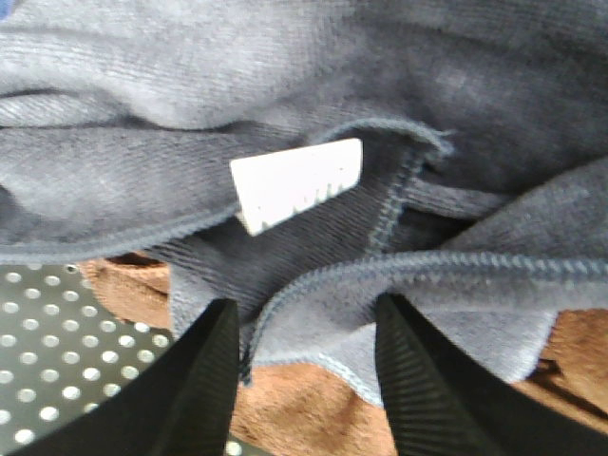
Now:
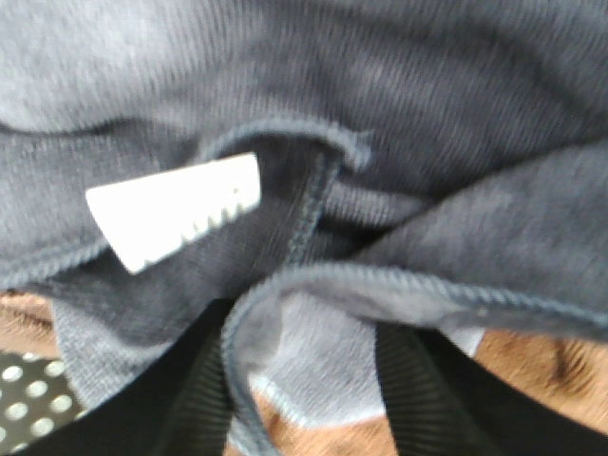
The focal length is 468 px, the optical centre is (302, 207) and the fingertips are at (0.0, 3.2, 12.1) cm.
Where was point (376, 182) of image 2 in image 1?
[455, 180]
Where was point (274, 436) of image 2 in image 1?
[351, 413]
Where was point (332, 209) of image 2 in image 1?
[414, 203]
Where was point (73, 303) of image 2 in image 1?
[186, 272]
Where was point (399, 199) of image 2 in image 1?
[476, 196]
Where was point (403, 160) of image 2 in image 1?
[482, 159]
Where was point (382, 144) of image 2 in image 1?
[463, 145]
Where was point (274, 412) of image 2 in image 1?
[350, 395]
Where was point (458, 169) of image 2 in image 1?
[535, 168]
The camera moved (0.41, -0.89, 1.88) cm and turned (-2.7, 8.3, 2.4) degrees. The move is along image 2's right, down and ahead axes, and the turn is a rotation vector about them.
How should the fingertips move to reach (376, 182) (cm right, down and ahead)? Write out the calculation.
Match in image 1: (455, 180)
Lens distortion: small
Corrected for the turn = (455, 180) rotated by (2.7, -8.3, -2.4) degrees = (382, 154)
Disparity in y = 154 − 182 = -28 px
Pixels from centre = 154 − 207 = -53 px
Depth = (focal length × move down − pixels from centre × move ahead) ÷ disparity = (468 × (-0.89) − (-53) × 1.88) ÷ (-28) = (-416.52 − (-99.64)) ÷ (-28) = -316.88 ÷ (-28) = 11.3 cm
Right of the camera = (x − centre x) × depth ÷ focal length = (376 − 302) × 11.3 ÷ 468 = 1.8 cm
Down from the camera = (y − centre y) × depth ÷ focal length = (182 − 207) × 11.3 ÷ 468 = -0.6 cm
Offset = (right, down, depth) − fingertips = (1.8, -0.6, 11.3) − (0.0, 3.2, 12.1) = (1.8, -3.8, -0.8) cm
Between the fingers? no
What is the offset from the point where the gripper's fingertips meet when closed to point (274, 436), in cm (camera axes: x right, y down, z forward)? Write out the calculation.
Match in image 1: (351, 413)
Lens distortion: small
Corrected for the turn = (351, 413) rotated by (2.7, -8.3, -2.4) degrees = (291, 385)
Disparity in y = 385 − 436 = -51 px
Pixels from centre = 385 − 207 = 178 px
Depth = (focal length × move down − pixels from centre × move ahead) ÷ disparity = (468 × (-0.89) − 178 × 1.88) ÷ (-51) = (-416.52 − 334.64) ÷ (-51) = -751.16 ÷ (-51) = 14.7 cm
Right of the camera = (x − centre x) × depth ÷ focal length = (274 − 302) × 14.7 ÷ 468 = -0.9 cm
Down from the camera = (y − centre y) × depth ÷ focal length = (436 − 207) × 14.7 ÷ 468 = 7.2 cm
Offset = (right, down, depth) − fingertips = (-0.9, 7.2, 14.7) − (0.0, 3.2, 12.1) = (-0.9, 4.0, 2.6) cm
Between the fingers? no
